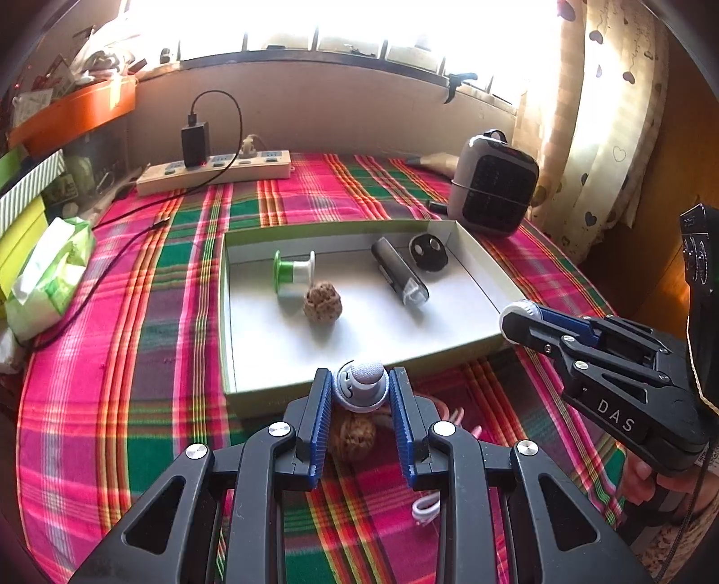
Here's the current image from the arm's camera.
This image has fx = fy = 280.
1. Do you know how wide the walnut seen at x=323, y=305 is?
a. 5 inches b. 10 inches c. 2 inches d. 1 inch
d.
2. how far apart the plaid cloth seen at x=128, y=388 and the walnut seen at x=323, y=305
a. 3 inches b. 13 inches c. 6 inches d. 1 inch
c.
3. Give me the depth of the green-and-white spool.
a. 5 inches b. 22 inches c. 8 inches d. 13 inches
c.
